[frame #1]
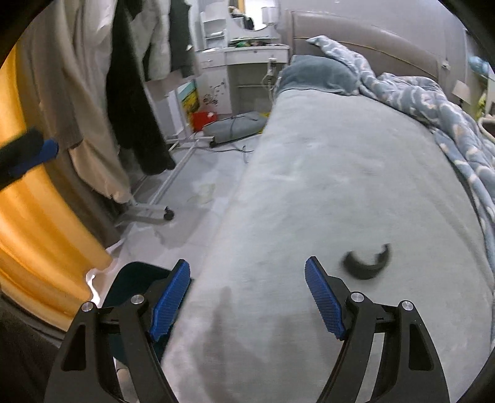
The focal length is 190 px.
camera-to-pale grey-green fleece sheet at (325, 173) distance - 25 centimeters
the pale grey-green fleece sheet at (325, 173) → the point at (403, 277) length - 18 centimeters
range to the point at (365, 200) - 21 centimeters
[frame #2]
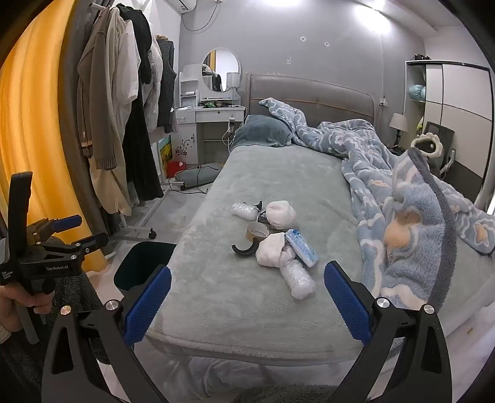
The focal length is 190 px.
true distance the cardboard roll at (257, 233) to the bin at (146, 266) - 50 centimeters
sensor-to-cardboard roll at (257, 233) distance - 37 centimeters
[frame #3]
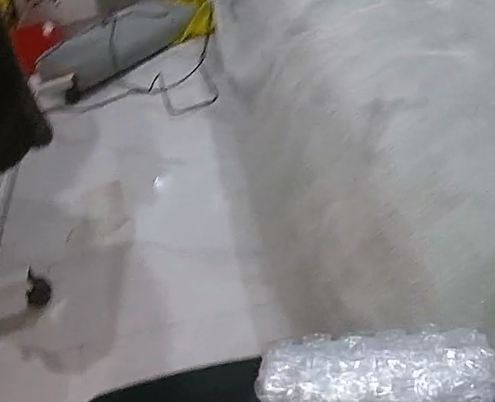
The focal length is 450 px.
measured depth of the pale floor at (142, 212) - 82 centimeters
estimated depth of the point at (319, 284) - 30 centimeters
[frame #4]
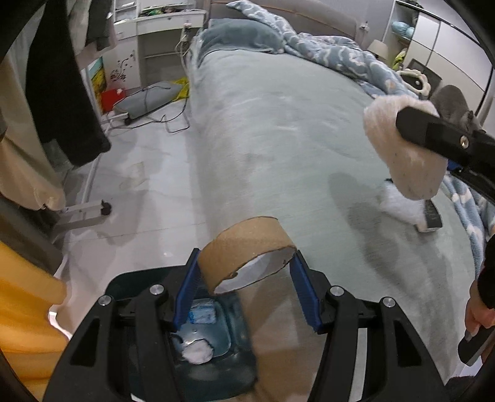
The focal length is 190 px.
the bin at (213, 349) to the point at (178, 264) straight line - 28 centimeters
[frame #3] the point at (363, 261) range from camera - 24 centimeters
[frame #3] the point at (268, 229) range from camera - 52 centimeters
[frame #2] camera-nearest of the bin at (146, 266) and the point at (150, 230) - The bin at (146, 266)
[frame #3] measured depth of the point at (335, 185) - 29 centimeters
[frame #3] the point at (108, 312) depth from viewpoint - 67 centimeters
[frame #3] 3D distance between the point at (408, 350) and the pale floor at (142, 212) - 75 centimeters
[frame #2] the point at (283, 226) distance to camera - 38 centimeters
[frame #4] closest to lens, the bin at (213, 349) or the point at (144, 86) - The bin at (213, 349)
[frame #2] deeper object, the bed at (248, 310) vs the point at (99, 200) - The point at (99, 200)
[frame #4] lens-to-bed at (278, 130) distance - 24 centimeters
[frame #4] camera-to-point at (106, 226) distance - 55 centimeters
